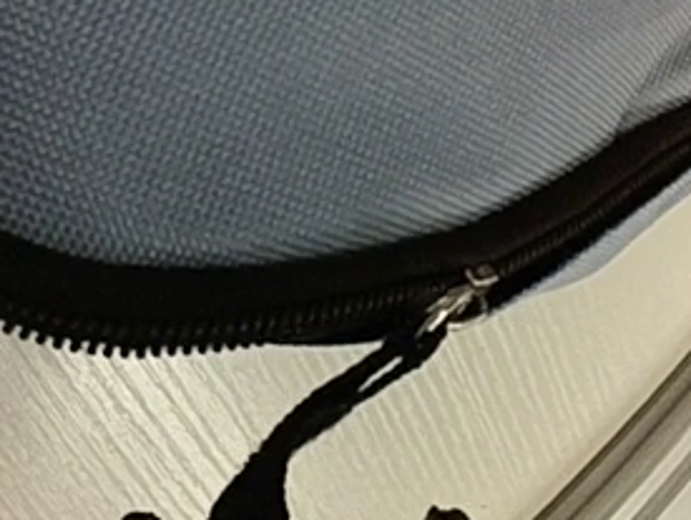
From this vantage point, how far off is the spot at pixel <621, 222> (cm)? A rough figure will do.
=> 13
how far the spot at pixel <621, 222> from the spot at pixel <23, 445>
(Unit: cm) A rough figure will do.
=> 12
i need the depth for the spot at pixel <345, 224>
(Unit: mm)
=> 100
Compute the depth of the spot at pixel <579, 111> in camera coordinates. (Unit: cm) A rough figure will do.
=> 12
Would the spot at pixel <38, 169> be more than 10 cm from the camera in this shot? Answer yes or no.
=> no
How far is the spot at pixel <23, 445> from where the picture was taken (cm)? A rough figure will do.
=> 16
